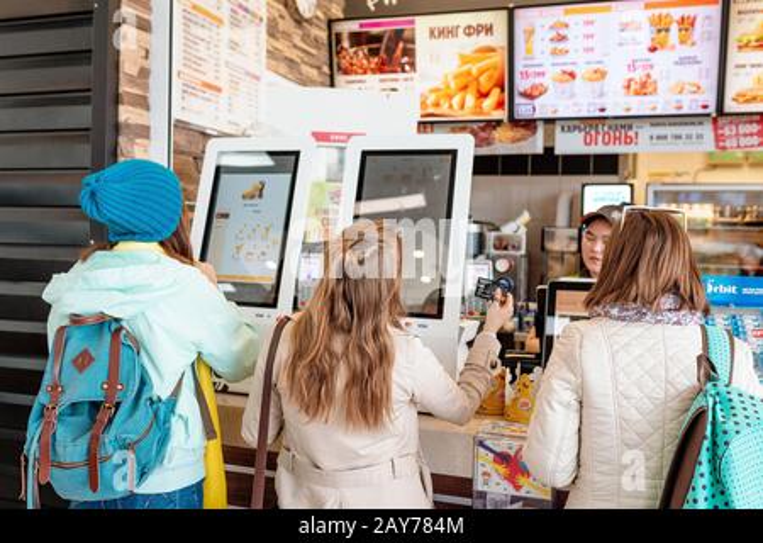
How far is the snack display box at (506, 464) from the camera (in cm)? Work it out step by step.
Edge pixels: (510, 422), (510, 508)
Physical size ≈ 23.3 cm
Size in pixels = 508 - 422 = 86 px
Focal length ≈ 690 px
Distance = focal length * physical size / size in pixels = 690 * 23.3 / 86 = 186.9 cm
